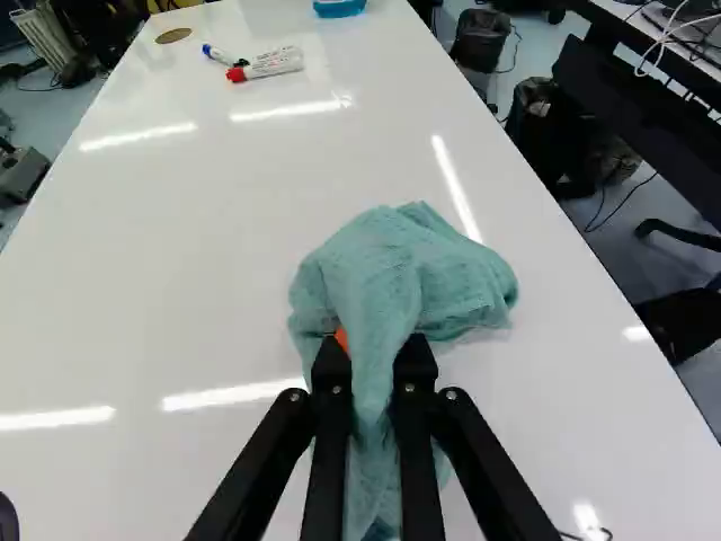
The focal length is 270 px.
Let me know the depth of the surface at [508, 324].
A) 46 cm
B) 21 cm
B
Report the depth value at the red-capped marker at [265, 68].
A) 42 cm
B) 21 cm
C) 29 cm
D) 15 cm
A
Please identify which of the blue-capped marker at [221, 54] and the surface at [256, 248] is nearest the camera.
A) the blue-capped marker at [221, 54]
B) the surface at [256, 248]
B
Which is nearer to us in this shot, the surface at [525, 37] or the green towel at [388, 282]?
A) the surface at [525, 37]
B) the green towel at [388, 282]
B
